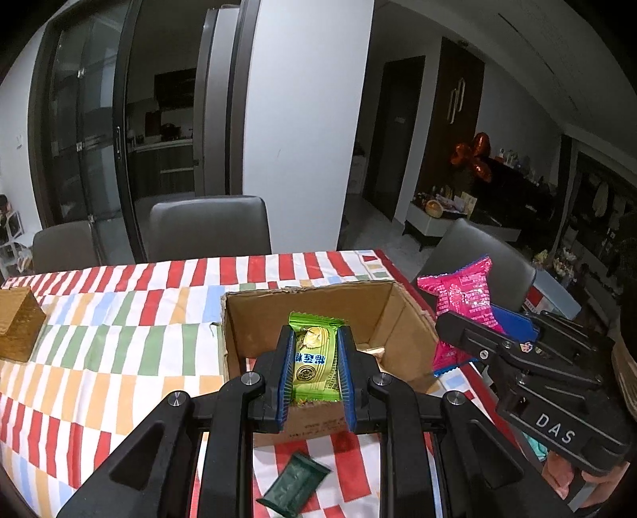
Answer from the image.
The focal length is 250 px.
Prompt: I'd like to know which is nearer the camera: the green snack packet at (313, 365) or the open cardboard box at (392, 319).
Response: green snack packet

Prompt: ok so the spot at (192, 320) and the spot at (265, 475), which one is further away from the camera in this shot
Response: spot at (192, 320)

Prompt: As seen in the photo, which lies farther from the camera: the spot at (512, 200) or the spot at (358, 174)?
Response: spot at (358, 174)

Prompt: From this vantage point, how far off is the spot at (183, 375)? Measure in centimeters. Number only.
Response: 31.8

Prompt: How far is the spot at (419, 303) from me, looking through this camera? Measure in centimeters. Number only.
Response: 52.4

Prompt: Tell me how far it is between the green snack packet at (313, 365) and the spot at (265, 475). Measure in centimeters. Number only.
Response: 24.4

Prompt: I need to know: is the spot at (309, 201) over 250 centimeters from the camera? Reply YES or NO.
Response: NO

